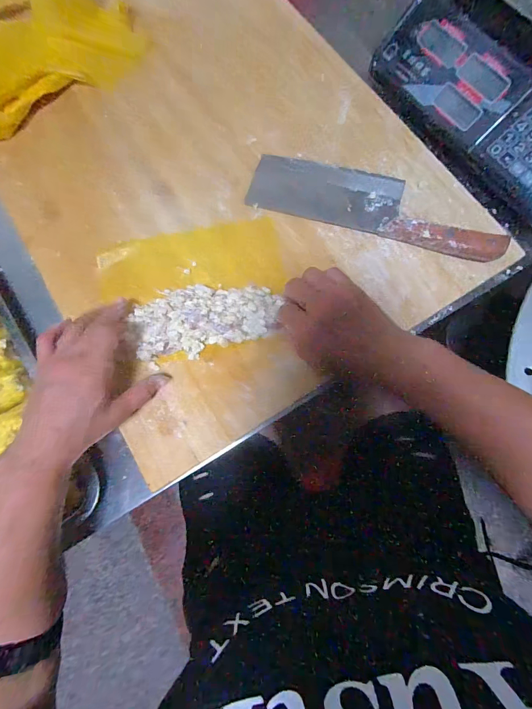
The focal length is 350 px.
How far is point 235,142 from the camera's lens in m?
0.445

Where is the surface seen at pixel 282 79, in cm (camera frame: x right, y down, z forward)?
(2.2, -36.3, 45.5)

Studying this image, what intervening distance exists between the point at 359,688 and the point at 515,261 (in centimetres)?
43.5

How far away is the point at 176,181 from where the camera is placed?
434 millimetres

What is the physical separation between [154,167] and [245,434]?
1.140ft

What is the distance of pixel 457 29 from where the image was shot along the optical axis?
413 mm

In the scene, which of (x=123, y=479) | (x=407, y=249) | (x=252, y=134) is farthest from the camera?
(x=252, y=134)

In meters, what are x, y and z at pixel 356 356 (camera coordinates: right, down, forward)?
(0.086, 0.002, 0.330)

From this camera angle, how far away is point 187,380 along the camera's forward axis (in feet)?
1.222

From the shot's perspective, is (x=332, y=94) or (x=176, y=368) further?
(x=332, y=94)

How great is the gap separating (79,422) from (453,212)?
0.456m

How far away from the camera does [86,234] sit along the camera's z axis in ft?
1.325

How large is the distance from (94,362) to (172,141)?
1.033 feet

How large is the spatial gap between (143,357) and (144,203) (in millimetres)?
198

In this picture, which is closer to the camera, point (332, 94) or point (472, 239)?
point (472, 239)

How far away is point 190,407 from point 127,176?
0.981 ft

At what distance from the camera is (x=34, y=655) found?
10.28 inches

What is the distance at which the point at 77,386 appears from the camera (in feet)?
0.978

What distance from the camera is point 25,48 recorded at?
1.432 ft

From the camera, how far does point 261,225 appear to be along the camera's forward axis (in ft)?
1.368

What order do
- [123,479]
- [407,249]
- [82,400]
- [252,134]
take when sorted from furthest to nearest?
[252,134], [407,249], [123,479], [82,400]

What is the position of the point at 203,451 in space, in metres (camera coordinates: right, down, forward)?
(-0.065, 0.100, 0.356)

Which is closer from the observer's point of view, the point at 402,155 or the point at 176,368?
the point at 176,368
